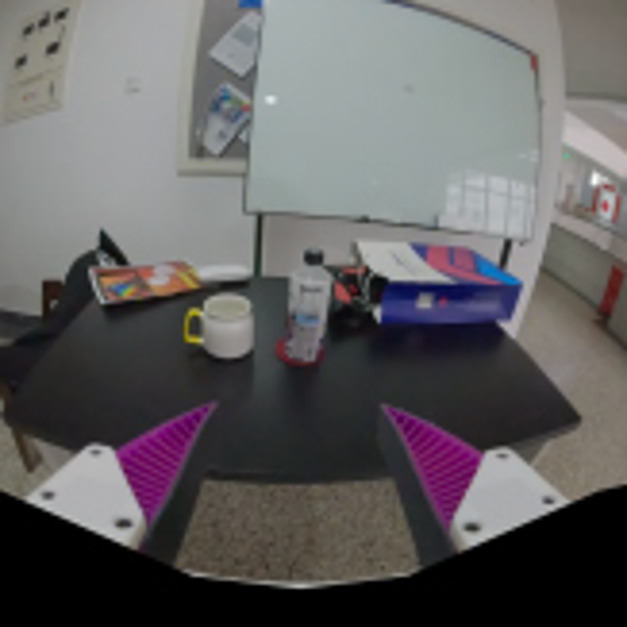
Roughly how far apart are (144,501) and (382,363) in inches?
21.61

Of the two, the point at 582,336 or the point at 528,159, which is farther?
the point at 582,336

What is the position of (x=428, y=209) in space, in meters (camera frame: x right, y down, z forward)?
(0.421, -0.367, 1.125)

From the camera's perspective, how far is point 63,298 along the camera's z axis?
31.82 inches

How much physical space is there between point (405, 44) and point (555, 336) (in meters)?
2.630

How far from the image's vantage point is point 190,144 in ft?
4.257

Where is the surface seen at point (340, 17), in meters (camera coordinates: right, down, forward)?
(0.109, -1.028, 0.827)

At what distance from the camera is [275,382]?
52.3 cm

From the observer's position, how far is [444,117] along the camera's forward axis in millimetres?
1000

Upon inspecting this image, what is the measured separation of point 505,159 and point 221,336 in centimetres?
124.7

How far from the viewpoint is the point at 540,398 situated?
52.1 centimetres

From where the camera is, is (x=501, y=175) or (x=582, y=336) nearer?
(x=501, y=175)

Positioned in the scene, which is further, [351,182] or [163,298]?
[351,182]

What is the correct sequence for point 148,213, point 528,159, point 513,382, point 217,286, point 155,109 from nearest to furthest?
point 513,382, point 217,286, point 528,159, point 155,109, point 148,213

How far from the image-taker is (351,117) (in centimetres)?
98.3

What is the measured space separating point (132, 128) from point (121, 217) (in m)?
0.451

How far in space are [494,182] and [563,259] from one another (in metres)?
3.851

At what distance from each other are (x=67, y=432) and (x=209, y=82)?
4.731 feet

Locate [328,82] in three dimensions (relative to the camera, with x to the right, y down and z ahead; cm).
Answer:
(5.9, -76.3, 92.9)

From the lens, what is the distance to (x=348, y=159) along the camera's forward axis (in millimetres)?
1037

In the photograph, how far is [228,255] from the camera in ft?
5.245

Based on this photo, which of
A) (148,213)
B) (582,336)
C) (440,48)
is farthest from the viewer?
(582,336)

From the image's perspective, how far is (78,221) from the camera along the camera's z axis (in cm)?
141.1
